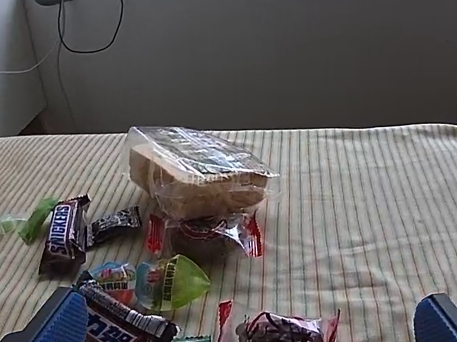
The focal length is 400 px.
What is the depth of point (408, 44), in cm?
72.2
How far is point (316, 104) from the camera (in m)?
0.810
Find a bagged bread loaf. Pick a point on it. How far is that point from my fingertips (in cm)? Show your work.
Where the fingertips would meet: at (250, 290), depth ≈ 12.9 cm
Bagged bread loaf: at (197, 174), depth ≈ 27.2 cm
Ahead = object depth - fingertip depth = 27.2 - 12.9 = 14.3 cm
Right of the fingertips ≈ -3.5 cm
Down from the fingertips ≈ -4.1 cm
Distance = √(ahead² + right² + down²) = √(14.3² + (-3.5)² + (-4.1)²) = 15.3 cm
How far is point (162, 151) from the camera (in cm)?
30.0
